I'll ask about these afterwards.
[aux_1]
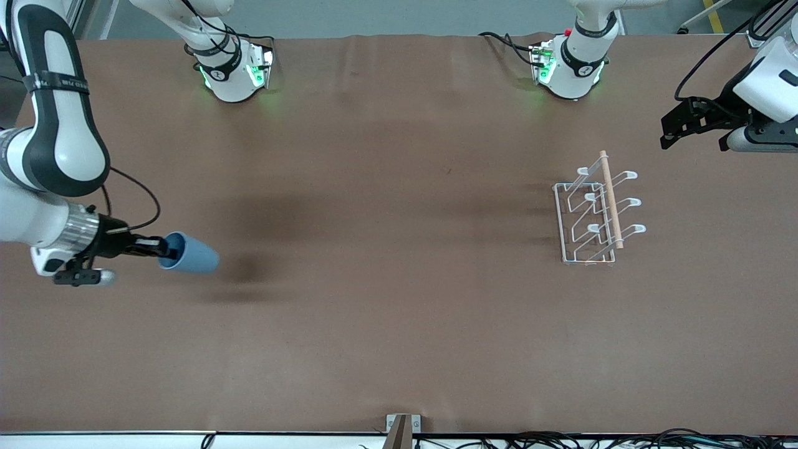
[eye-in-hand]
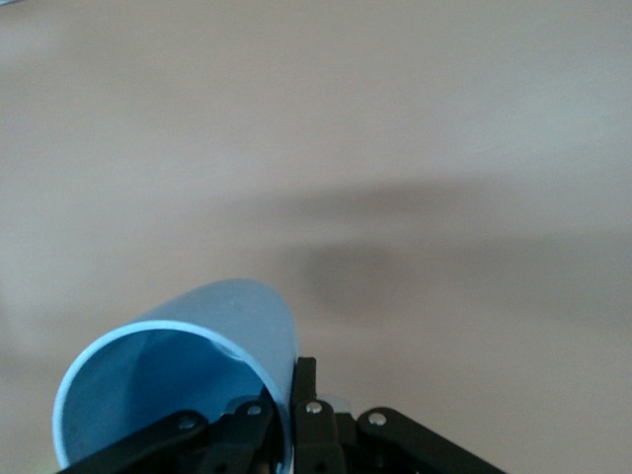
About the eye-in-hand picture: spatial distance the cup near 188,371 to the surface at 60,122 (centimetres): 46.9
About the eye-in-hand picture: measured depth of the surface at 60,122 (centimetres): 50.0
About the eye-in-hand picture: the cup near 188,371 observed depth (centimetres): 19.1
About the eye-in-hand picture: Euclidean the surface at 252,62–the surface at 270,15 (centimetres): 4.5
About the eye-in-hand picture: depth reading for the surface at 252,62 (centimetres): 37.5
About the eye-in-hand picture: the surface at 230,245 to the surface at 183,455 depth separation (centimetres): 32.5
